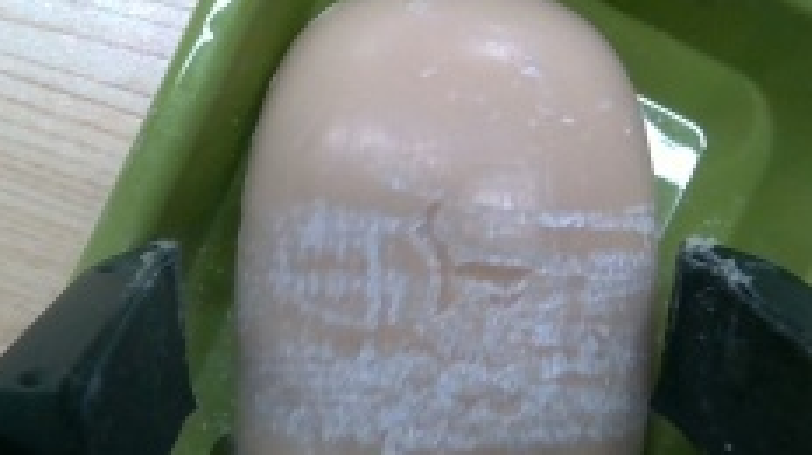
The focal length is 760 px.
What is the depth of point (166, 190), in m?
0.092
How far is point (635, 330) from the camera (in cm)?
8.2
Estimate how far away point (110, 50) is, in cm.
12.4
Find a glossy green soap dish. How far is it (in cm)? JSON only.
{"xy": [764, 50], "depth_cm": 10.7}
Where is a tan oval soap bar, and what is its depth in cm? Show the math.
Pixel: (442, 274)
Edge pixels: (239, 311), (649, 311)
Size in pixels = 649 - 239 = 410 px
Physical size: about 4.4 cm
Distance from the camera = focal length * physical size / size in pixels = 760 * 4.4 / 410 = 8.2 cm
